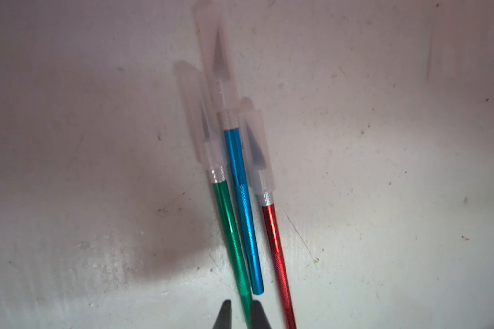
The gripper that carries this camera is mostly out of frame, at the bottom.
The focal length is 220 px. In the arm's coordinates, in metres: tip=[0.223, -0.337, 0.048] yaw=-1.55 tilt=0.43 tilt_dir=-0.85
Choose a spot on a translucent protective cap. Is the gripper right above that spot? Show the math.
Translucent protective cap: at (251, 117)
Spot straight below the gripper: (220, 270)
Gap right in the picture: about 0.016 m
Gap up in the picture: about 0.080 m
Picture right, in the arm's axes = (cos(yaw), sin(yaw)) = (cos(-1.55), sin(-1.55)) = (0.021, -1.000)
Picture up, in the arm's axes = (-sin(yaw), cos(yaw)) = (1.000, 0.021)
Move = gap right * picture right + gap up * picture up = 0.016 * (0.021, -1.000) + 0.080 * (1.000, 0.021) = (0.080, -0.014) m
New position = tip + move = (0.223, -0.337) + (0.080, -0.014) = (0.303, -0.351) m
Length of the move = sqrt(0.080^2 + (-0.014)^2) = 0.081 m
Lined up (within 0.02 m)? 0.081 >= 0.02, so no
